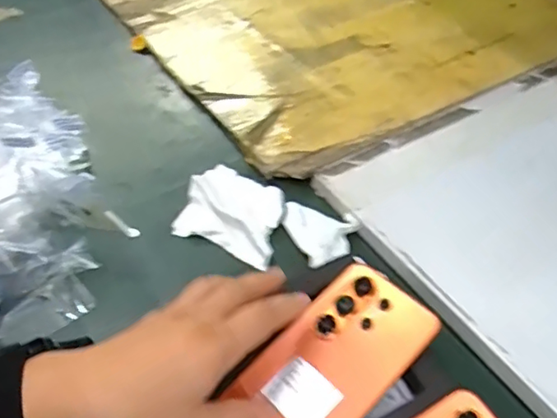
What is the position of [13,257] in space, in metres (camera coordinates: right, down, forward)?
(-0.207, 0.038, 0.447)

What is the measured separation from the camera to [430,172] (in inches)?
20.33

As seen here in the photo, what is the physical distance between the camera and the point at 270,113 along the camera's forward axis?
0.585 meters

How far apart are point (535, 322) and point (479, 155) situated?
17.2 cm

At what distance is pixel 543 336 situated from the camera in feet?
1.358

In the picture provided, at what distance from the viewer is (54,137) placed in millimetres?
499

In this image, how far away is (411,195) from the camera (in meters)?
0.498

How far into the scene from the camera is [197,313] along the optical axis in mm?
346

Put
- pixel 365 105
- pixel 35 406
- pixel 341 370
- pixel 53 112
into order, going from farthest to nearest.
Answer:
pixel 365 105, pixel 53 112, pixel 341 370, pixel 35 406

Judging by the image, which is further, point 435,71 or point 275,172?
point 435,71

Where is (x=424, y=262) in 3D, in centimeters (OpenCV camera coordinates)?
(11.8, 4.3, 46.1)

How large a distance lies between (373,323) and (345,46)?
1.255 feet

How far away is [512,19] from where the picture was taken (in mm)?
699

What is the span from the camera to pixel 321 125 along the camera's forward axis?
22.68 inches

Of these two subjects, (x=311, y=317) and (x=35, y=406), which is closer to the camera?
(x=35, y=406)

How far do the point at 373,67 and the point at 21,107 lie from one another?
367 millimetres

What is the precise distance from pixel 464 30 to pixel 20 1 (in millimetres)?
538

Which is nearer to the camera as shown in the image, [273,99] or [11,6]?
[273,99]

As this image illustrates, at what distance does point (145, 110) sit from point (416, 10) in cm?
36.3

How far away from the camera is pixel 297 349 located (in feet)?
1.312

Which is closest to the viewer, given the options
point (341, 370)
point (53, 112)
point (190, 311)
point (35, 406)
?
point (35, 406)

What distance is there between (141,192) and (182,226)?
0.061m

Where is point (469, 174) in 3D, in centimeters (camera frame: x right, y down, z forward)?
(17.1, -3.0, 51.2)
